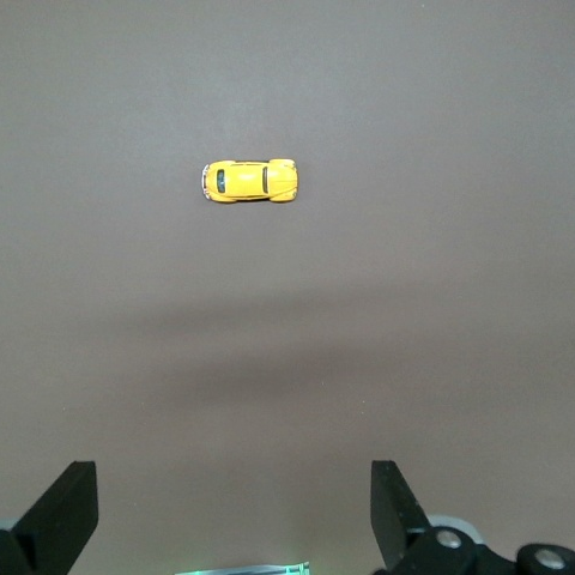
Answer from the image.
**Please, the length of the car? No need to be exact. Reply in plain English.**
Somewhere around 109 millimeters.

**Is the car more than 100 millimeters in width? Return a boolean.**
False

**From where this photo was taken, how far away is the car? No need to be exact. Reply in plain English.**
Maybe 519 millimeters.

